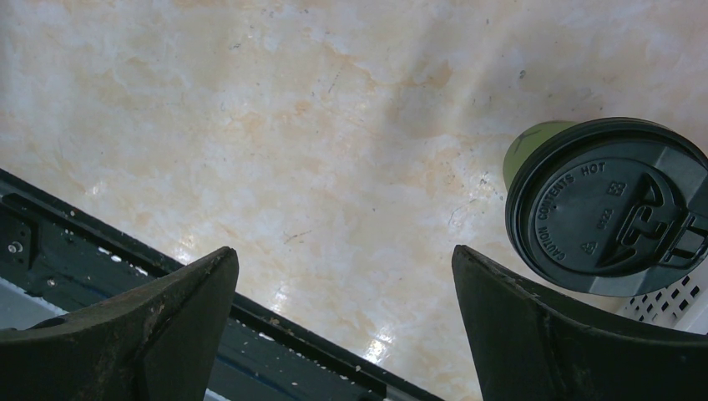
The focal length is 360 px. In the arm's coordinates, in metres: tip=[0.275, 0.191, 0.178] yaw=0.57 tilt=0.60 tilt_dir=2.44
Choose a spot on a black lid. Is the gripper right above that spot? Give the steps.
Black lid: pixel (608, 200)
Where the gripper would land: (386, 170)
Error right in the picture ≈ 0.116 m
Error up in the picture ≈ 0.017 m (measured in the arm's xy plane; from this camera angle, the point appears below the landing spot)
Picture right, in the arm's axes = (cos(yaw), sin(yaw)) = (cos(0.57), sin(0.57)) = (0.842, 0.540)
Picture up, in the arm's axes = (-sin(yaw), cos(yaw)) = (-0.540, 0.842)
Move = error right × picture right + error up × picture up = 0.116 × (0.842, 0.540) + 0.017 × (-0.540, 0.842) = (0.088, 0.077) m
Target = tip + move = (0.275, 0.191) + (0.088, 0.077) = (0.363, 0.268) m
Distance to move = √(0.088² + 0.077²) = 0.117 m
Lined up (within 0.02 m)? 0.117 ≥ 0.02, so no
